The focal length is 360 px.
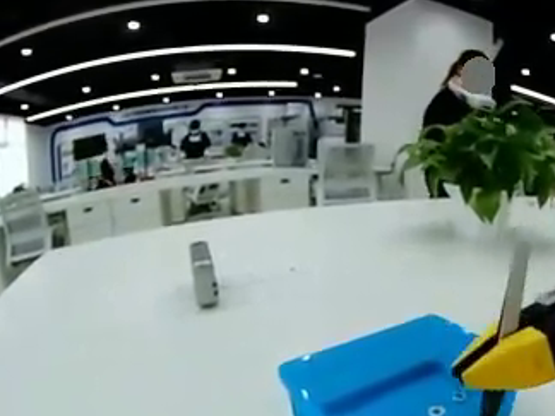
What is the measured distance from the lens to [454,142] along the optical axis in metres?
0.693

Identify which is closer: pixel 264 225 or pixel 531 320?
pixel 531 320

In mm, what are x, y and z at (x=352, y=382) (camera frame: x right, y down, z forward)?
(57, 145, 272)

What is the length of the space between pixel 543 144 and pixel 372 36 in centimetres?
365.4

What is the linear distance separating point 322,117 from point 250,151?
3.884 feet

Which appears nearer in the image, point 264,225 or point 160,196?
point 264,225

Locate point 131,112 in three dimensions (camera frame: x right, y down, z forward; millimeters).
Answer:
(-2428, -1573, 5359)

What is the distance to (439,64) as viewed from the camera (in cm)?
304.6

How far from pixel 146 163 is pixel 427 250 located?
5389 mm

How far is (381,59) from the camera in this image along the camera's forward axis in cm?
358.2

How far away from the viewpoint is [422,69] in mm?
3039

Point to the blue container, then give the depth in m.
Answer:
(357, 389), 0.273 m

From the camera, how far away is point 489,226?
0.844m

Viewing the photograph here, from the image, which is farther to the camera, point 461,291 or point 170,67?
point 170,67

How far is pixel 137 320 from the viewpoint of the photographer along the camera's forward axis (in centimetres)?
47.3

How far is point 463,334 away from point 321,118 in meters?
5.354

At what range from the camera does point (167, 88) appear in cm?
536.3

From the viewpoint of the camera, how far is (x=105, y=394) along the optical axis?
0.311 metres
